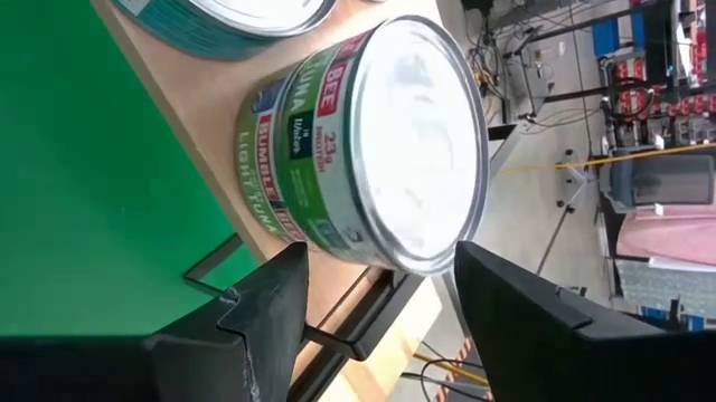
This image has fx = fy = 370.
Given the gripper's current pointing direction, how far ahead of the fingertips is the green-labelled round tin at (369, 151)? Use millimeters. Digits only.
5

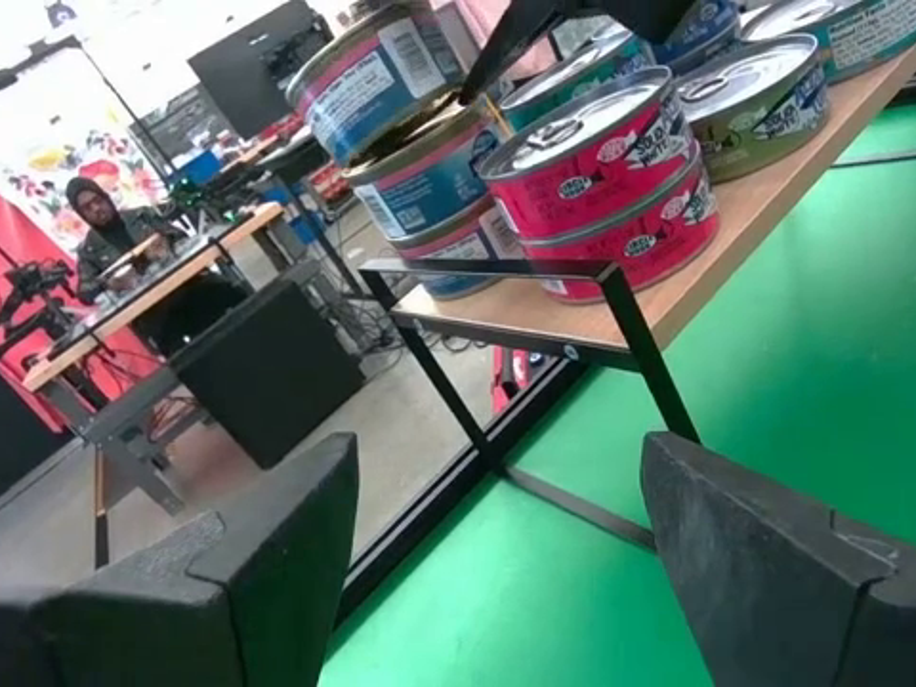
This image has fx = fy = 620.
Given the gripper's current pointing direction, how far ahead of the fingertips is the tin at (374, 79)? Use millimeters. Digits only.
213

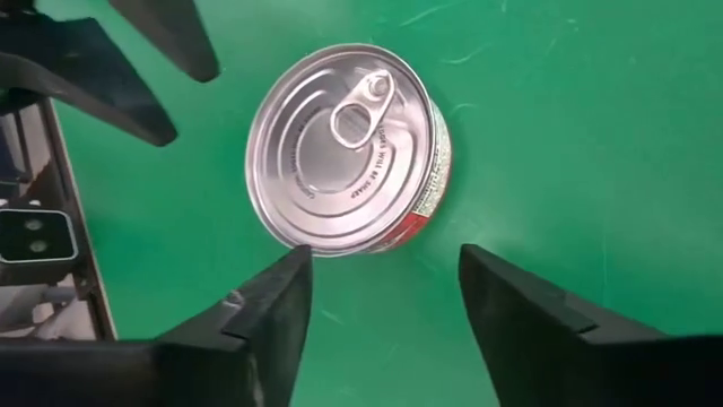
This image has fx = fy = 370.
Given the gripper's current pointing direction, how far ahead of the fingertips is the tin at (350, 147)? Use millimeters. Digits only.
41

